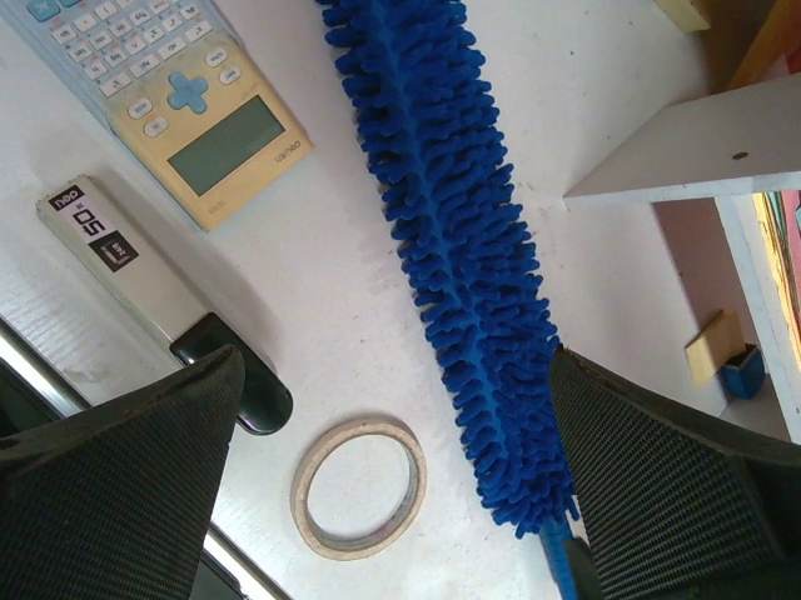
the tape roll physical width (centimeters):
9
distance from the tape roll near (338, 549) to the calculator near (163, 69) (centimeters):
29
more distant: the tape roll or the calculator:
tape roll
